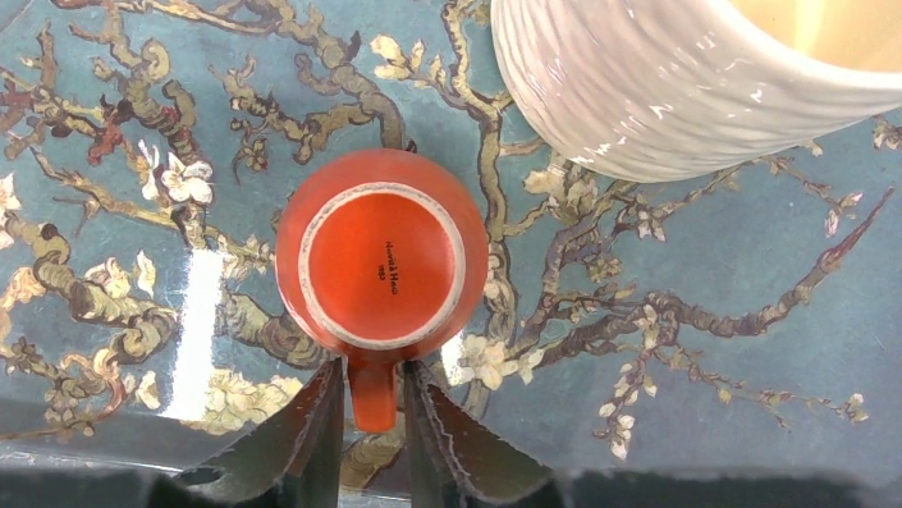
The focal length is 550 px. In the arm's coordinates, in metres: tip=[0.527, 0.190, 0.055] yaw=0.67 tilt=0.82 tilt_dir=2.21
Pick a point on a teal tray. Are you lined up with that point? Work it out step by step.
Teal tray: pixel (5, 256)
Where the gripper would land if lowered vertically: (372, 371)
Gap right in the image ≈ -0.120 m
Gap up in the image ≈ 0.032 m
Image right, in the arm's axes = (cos(yaw), sin(yaw)) = (cos(0.67), sin(0.67)) = (0.784, 0.621)
Image up, in the arm's axes = (-sin(yaw), cos(yaw)) = (-0.621, 0.784)
Move = gap right · image right + gap up · image up = -0.120 · (0.784, 0.621) + 0.032 · (-0.621, 0.784) = (-0.114, -0.049) m
New position = tip + move = (0.527, 0.190) + (-0.114, -0.049) = (0.413, 0.141) m
Distance to move = √((-0.114)² + (-0.049)²) = 0.124 m
Lined up (within 0.02 m)? 0.124 ≥ 0.02, so no
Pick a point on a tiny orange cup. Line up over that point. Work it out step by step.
Tiny orange cup: pixel (381, 262)
Where the gripper would land if lowered vertically: (372, 371)
Gap right in the image ≈ 0.002 m
Gap up in the image ≈ 0.029 m
Image right, in the arm's axes = (cos(yaw), sin(yaw)) = (cos(0.67), sin(0.67)) = (0.784, 0.621)
Image up, in the arm's axes = (-sin(yaw), cos(yaw)) = (-0.621, 0.784)
Move = gap right · image right + gap up · image up = 0.002 · (0.784, 0.621) + 0.029 · (-0.621, 0.784) = (-0.016, 0.024) m
New position = tip + move = (0.527, 0.190) + (-0.016, 0.024) = (0.511, 0.214) m
Distance to move = √((-0.016)² + 0.024²) = 0.029 m
Lined up already (within 0.02 m)? 0.029 ≥ 0.02, so no
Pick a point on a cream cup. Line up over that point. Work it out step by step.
Cream cup: pixel (658, 90)
Where the gripper would land if lowered vertically: (372, 371)
Gap right in the image ≈ 0.060 m
Gap up in the image ≈ 0.064 m
Image right, in the arm's axes = (cos(yaw), sin(yaw)) = (cos(0.67), sin(0.67)) = (0.784, 0.621)
Image up, in the arm's axes = (-sin(yaw), cos(yaw)) = (-0.621, 0.784)
Move = gap right · image right + gap up · image up = 0.060 · (0.784, 0.621) + 0.064 · (-0.621, 0.784) = (0.007, 0.087) m
New position = tip + move = (0.527, 0.190) + (0.007, 0.087) = (0.534, 0.277) m
Distance to move = √(0.007² + 0.087²) = 0.087 m
Lined up already (within 0.02 m)? 0.087 ≥ 0.02, so no
